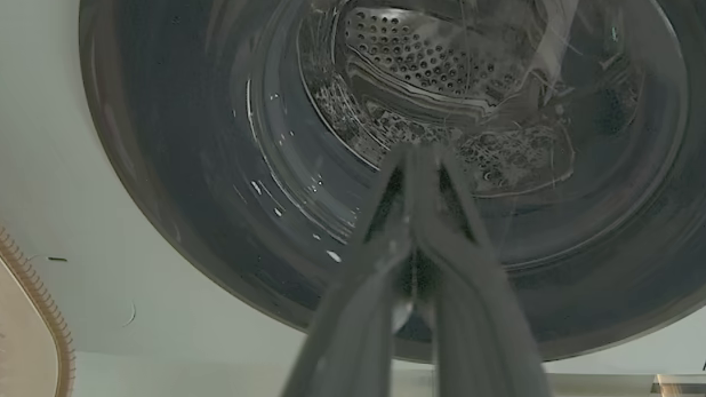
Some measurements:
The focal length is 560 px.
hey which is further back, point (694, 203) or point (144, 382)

Point (144, 382)

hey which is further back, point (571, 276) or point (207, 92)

Point (571, 276)

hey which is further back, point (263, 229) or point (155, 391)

Point (155, 391)

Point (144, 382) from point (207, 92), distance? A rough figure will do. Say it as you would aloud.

Sixty-two centimetres

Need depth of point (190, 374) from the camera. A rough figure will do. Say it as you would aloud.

Ninety-nine centimetres

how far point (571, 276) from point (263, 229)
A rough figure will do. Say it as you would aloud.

Twenty-five centimetres

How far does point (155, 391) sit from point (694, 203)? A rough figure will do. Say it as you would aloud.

Seventy-nine centimetres

